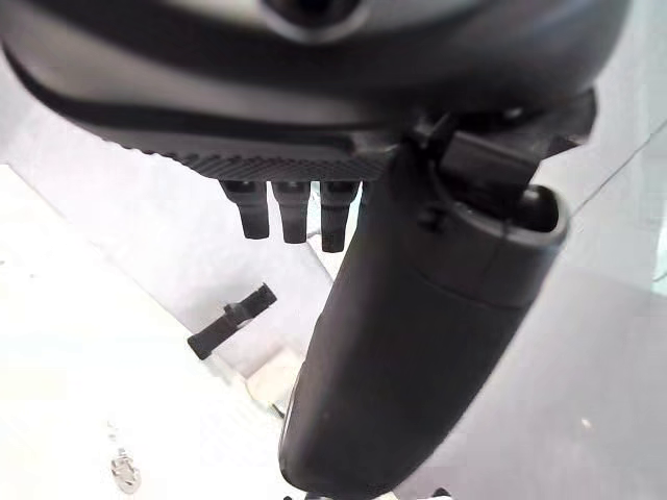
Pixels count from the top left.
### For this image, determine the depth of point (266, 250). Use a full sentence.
Point (266, 250) sits 59.8 centimetres from the camera.

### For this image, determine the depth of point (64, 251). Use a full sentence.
Point (64, 251) sits 40.6 centimetres from the camera.

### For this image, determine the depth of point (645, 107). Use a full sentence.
Point (645, 107) sits 89.8 centimetres from the camera.

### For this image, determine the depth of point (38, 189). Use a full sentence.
Point (38, 189) sits 44.2 centimetres from the camera.

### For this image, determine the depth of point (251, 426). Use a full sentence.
Point (251, 426) sits 58.1 centimetres from the camera.

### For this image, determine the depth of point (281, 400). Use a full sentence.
Point (281, 400) sits 63.7 centimetres from the camera.

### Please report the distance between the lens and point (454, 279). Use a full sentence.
In this image, the depth of point (454, 279) is roughly 6.2 centimetres.

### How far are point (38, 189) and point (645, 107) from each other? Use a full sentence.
From point (38, 189) to point (645, 107) it is 143.9 centimetres.

